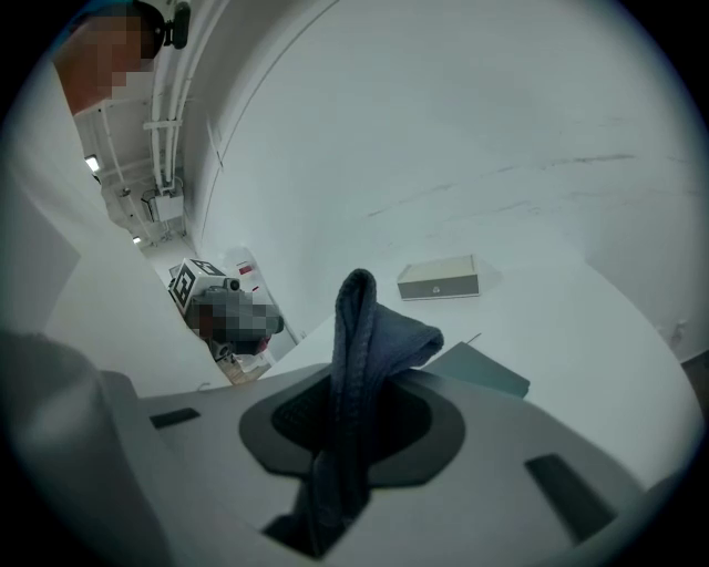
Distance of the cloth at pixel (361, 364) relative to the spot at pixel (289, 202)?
0.945 m
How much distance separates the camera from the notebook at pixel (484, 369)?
0.198 m
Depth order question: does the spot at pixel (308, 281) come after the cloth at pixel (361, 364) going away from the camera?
yes
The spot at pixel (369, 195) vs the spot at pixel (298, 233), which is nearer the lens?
the spot at pixel (369, 195)
